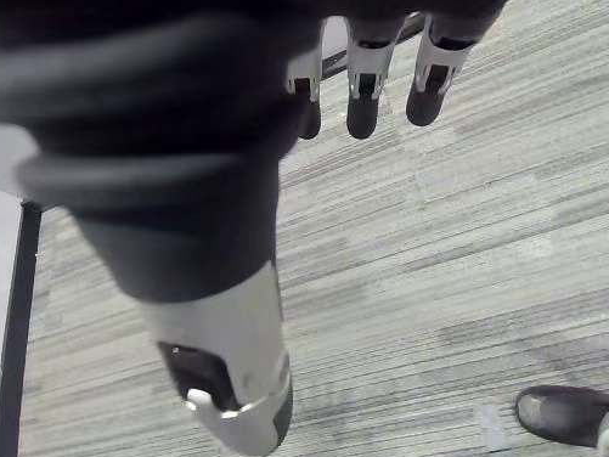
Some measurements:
Prompt: Between the surface at x=456, y=355 and the surface at x=557, y=65, how much farther out is the latter?
A: 85 millimetres
B: 42 millimetres
C: 21 millimetres
D: 171 millimetres
Response: A

Prompt: Between the surface at x=247, y=312 and the surface at x=372, y=317, how much farther out is the latter?
A: 554 millimetres
B: 920 millimetres
C: 1529 millimetres
D: 333 millimetres
Response: A

Prompt: Between the surface at x=542, y=146 and the surface at x=327, y=199, how much farther out is the latter?
A: 133 millimetres
B: 71 millimetres
Response: A

Prompt: What depth would a depth sensor at the camera report for the surface at x=162, y=440?
A: 706 millimetres
B: 359 millimetres
Response: A

Prompt: I'm wondering how far the surface at x=456, y=355 is from the surface at x=372, y=317.
A: 72 millimetres
B: 139 millimetres
Response: B

Prompt: Calculate the distance from the surface at x=542, y=146 to the surface at x=162, y=440.
A: 867 millimetres
B: 1352 millimetres
Response: A

